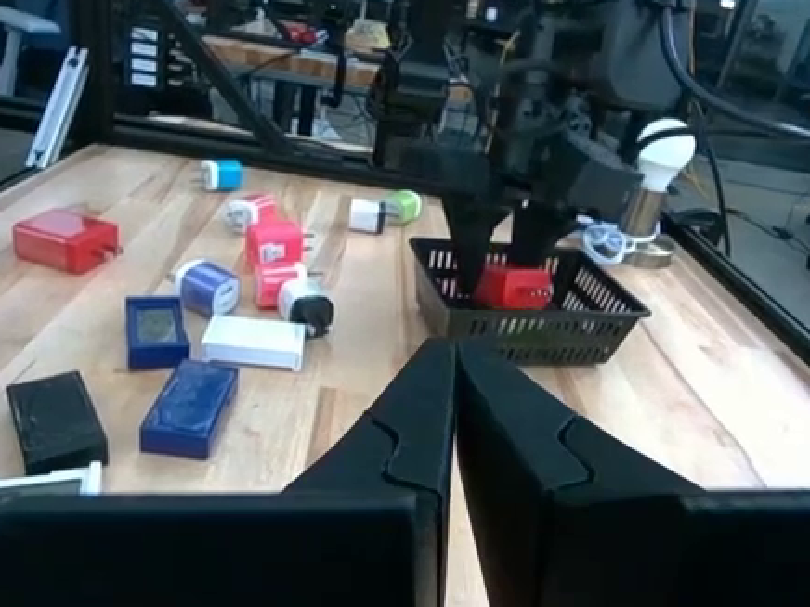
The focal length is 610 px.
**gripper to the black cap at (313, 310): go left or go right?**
left

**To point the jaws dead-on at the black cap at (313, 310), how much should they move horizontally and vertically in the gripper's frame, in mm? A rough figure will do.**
77 millimetres to the left, 113 millimetres down

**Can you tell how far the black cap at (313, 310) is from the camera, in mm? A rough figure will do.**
413 millimetres

